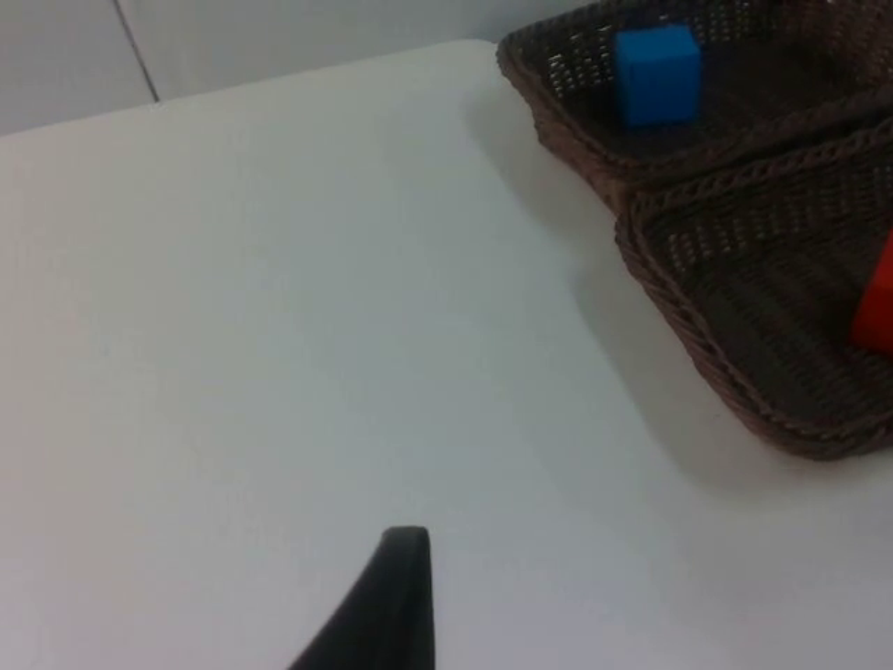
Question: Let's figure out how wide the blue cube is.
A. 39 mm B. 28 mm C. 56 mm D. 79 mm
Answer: C. 56 mm

